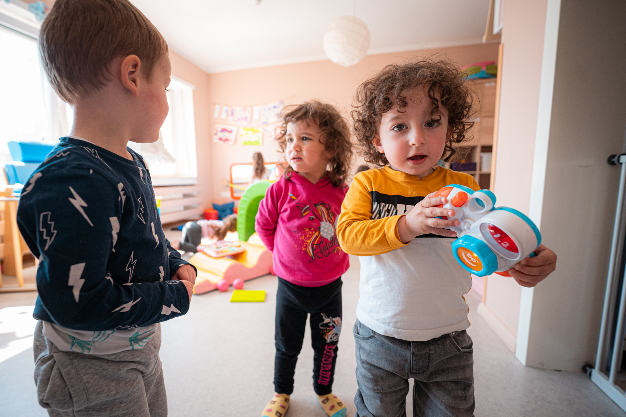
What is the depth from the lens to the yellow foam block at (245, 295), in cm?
193.7
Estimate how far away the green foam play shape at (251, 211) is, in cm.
188.8
